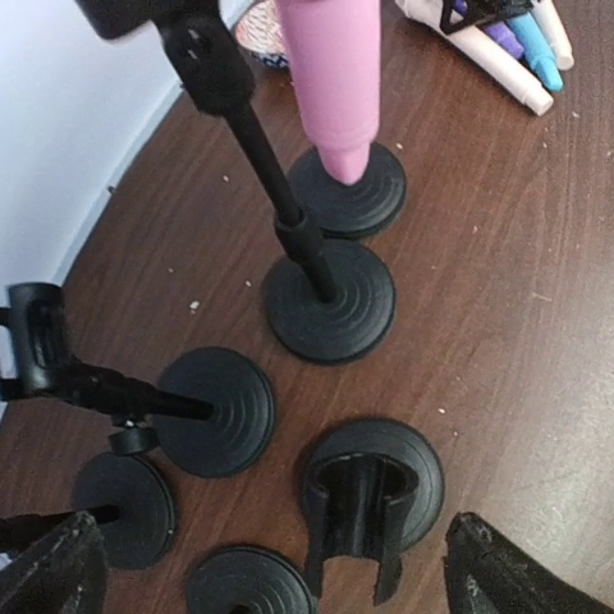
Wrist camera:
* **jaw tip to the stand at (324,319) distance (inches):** 10.2
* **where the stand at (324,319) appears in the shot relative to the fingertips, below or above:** above
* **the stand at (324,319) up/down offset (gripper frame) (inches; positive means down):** 2.1
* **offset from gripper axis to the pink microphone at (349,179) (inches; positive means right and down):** (1.4, -2.6)
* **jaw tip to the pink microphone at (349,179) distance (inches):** 6.3
